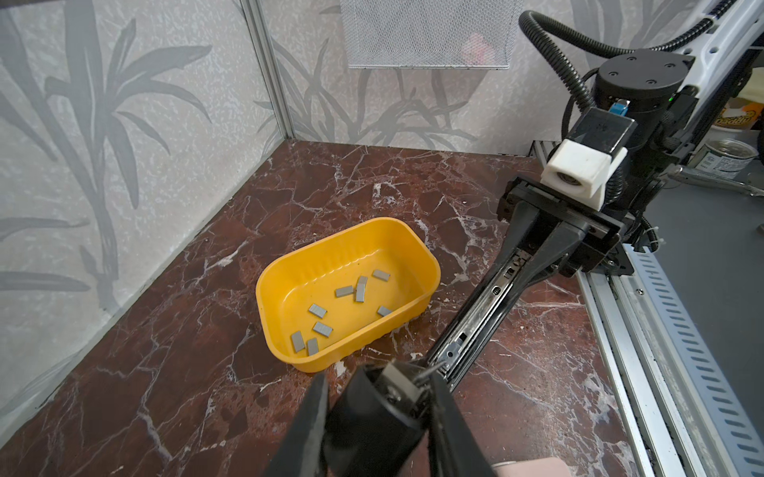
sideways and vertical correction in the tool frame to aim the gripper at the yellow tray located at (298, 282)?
left 0.130 m / down 0.170 m
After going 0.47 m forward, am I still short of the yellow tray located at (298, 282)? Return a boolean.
false
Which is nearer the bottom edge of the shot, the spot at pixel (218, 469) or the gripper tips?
the spot at pixel (218, 469)
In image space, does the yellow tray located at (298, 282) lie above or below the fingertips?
above
